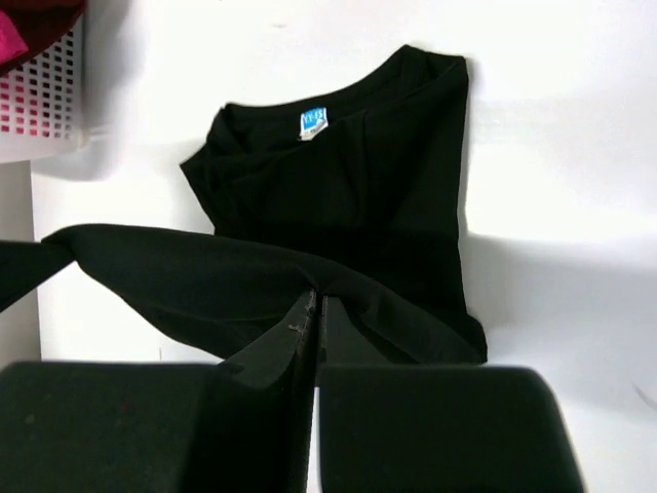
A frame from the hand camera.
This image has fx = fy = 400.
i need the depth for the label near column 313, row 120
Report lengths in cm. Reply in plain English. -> The distance from the camera to the label near column 313, row 120 is 30.4 cm.
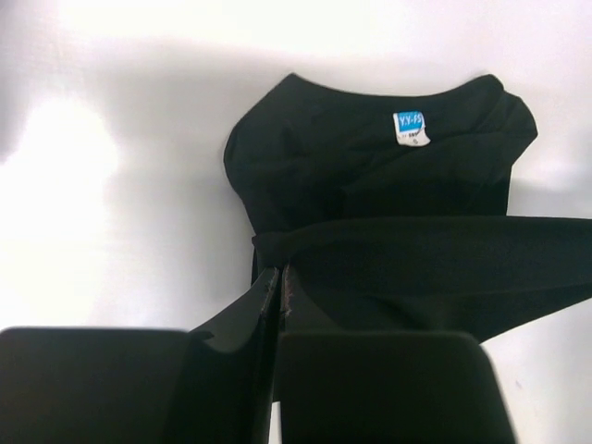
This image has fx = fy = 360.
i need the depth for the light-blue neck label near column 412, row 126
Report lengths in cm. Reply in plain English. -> The distance from the camera to the light-blue neck label near column 412, row 126 is 26.0 cm.
